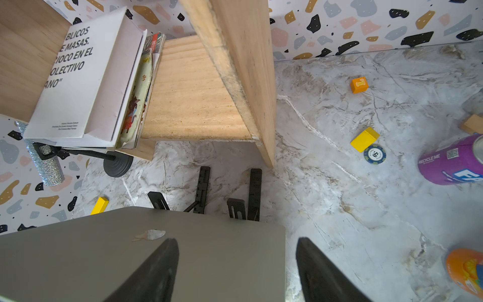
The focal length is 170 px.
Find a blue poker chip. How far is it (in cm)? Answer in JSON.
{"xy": [374, 153], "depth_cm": 37.6}
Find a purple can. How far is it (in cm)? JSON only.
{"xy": [438, 164], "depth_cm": 29.9}
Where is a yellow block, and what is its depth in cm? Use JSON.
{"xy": [364, 140], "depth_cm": 37.6}
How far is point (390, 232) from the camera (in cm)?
33.9
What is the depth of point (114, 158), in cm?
56.7
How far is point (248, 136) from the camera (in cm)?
24.5
